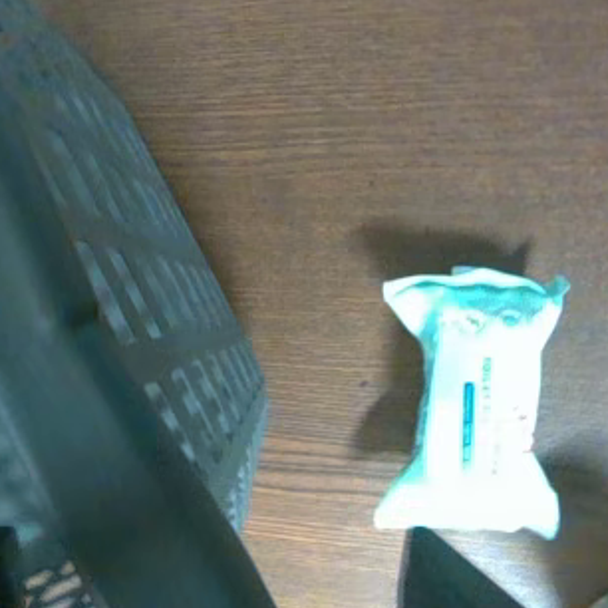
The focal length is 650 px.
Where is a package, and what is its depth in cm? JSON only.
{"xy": [479, 314], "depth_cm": 28.5}
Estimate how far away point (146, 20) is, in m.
0.349
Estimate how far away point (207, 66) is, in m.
0.343
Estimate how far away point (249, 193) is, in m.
0.342
